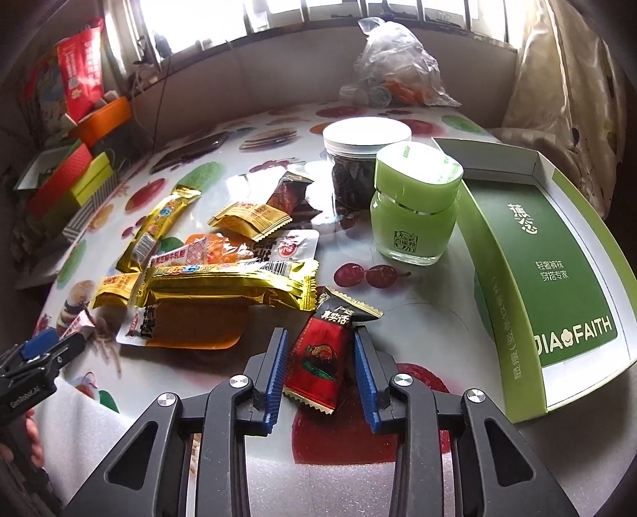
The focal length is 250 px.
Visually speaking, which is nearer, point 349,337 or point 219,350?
point 349,337

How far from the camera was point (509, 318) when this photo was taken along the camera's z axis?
9.5 centimetres

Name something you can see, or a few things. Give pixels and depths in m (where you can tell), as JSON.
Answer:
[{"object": "green jar", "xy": [414, 215], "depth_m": 0.121}, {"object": "orange pouch", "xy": [191, 326], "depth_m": 0.140}, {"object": "fruit-print table", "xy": [434, 302], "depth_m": 0.133}, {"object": "clear white-lidded jar", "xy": [358, 159]}, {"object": "open green box", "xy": [557, 278]}, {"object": "plastic bag", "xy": [394, 68], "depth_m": 0.322}]

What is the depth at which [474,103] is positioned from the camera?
1.460 ft

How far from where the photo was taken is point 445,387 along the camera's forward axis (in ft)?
0.34

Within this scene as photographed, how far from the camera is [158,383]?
125 mm

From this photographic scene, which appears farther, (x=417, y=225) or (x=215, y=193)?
(x=215, y=193)

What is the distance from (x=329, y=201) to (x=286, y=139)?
191 mm

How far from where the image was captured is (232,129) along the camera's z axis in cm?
44.0

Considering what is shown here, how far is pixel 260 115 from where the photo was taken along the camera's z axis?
46.8cm

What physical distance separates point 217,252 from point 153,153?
576mm

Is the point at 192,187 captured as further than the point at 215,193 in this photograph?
Yes

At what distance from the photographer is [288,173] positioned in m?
0.21

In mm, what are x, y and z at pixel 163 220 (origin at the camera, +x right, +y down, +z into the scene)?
(-159, -52, 213)

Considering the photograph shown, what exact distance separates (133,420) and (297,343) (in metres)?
0.13

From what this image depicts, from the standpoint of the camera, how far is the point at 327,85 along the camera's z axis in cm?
46.3

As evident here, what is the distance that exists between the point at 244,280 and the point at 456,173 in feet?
0.43

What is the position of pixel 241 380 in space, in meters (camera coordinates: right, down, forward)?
(-0.027, 0.039, 0.078)
